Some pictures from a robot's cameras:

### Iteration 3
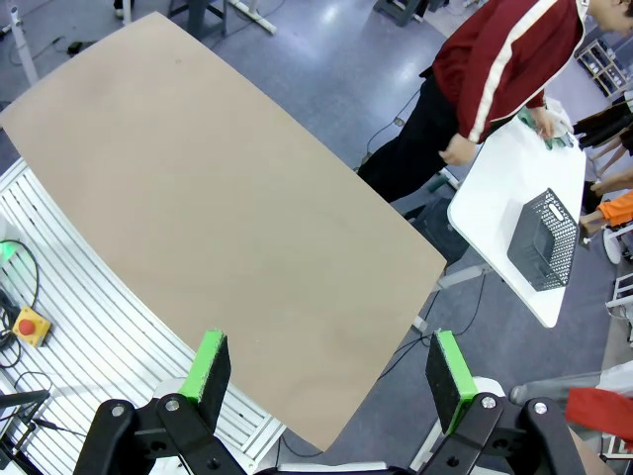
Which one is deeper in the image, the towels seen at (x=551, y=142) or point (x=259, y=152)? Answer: towels seen at (x=551, y=142)
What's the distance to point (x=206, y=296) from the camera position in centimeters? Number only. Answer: 71.9
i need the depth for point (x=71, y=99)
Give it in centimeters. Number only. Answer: 72.8
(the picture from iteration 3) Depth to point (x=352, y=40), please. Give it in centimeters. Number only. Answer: 245.4

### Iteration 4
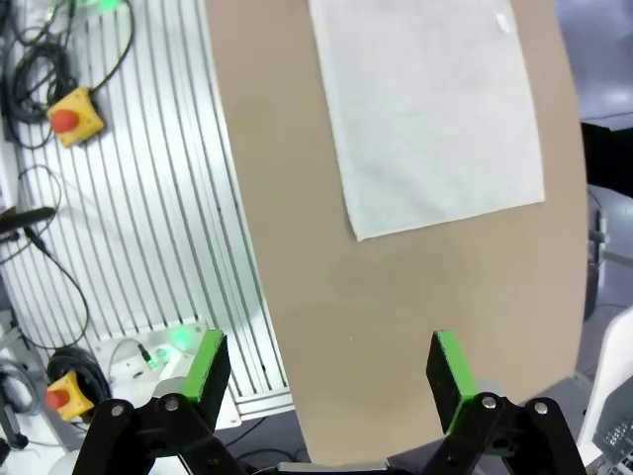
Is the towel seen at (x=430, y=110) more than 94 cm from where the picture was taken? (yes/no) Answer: No.

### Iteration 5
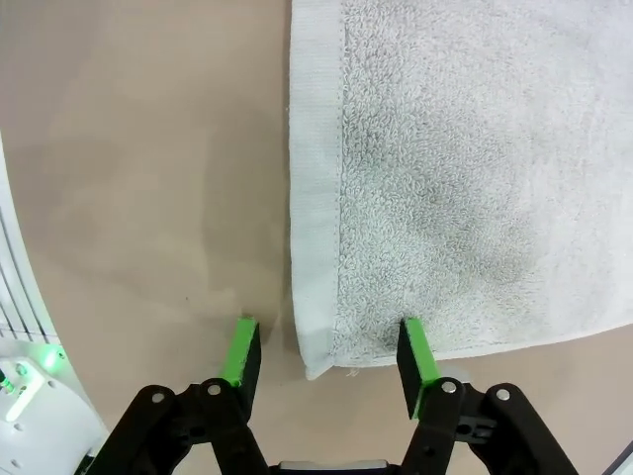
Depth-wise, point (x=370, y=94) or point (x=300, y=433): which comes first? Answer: point (x=370, y=94)
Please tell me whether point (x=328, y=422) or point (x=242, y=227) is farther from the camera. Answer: point (x=328, y=422)
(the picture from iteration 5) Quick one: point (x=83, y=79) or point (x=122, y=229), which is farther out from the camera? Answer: point (x=122, y=229)
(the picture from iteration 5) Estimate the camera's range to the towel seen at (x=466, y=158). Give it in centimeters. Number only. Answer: 12.4

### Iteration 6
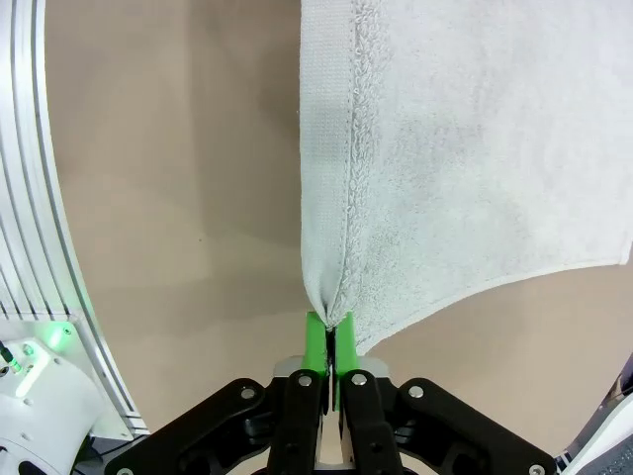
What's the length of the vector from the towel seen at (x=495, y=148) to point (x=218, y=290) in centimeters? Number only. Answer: 17.8
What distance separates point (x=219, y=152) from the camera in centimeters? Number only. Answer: 17.4
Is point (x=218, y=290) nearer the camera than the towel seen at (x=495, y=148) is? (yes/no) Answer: No.
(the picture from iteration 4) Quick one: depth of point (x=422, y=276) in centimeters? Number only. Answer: 49.9
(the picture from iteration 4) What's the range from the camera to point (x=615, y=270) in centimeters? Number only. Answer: 173.0
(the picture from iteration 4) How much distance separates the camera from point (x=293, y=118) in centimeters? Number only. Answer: 42.8
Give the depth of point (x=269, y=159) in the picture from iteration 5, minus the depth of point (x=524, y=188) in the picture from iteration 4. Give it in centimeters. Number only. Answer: -37.8
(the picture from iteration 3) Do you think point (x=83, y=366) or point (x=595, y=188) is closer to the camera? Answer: point (x=83, y=366)
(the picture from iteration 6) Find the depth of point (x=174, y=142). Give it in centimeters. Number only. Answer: 16.8
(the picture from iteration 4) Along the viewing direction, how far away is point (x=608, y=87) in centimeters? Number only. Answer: 147.7
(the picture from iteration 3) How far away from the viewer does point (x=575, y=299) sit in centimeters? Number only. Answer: 248.8
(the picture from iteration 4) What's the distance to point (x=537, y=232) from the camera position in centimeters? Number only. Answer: 52.1
